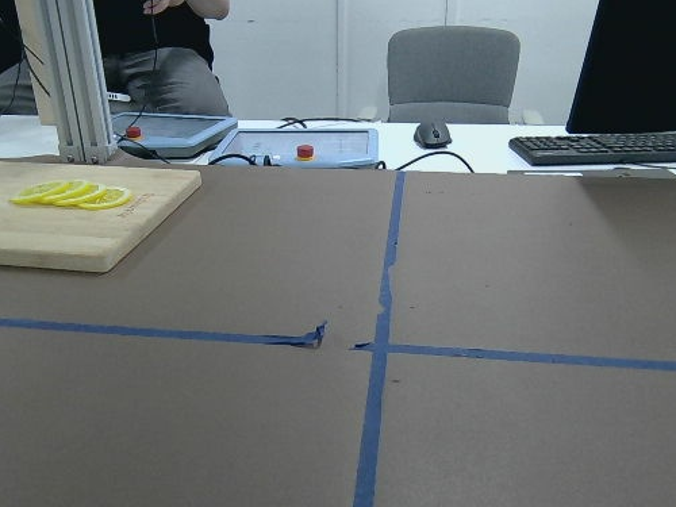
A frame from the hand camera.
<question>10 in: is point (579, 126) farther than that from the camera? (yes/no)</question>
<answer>Yes</answer>
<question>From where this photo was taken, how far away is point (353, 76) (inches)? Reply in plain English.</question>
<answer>103.8 in from the camera.</answer>
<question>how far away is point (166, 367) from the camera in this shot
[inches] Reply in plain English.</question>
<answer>It's roughly 16.1 in from the lens.</answer>
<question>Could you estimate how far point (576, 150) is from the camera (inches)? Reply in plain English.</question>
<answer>Maybe 46.2 in.</answer>
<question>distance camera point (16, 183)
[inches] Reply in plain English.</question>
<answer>Around 27.1 in.</answer>
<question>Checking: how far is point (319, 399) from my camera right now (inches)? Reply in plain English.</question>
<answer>It's 14.9 in away.</answer>
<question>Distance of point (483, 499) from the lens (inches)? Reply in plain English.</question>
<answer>Maybe 12.1 in.</answer>
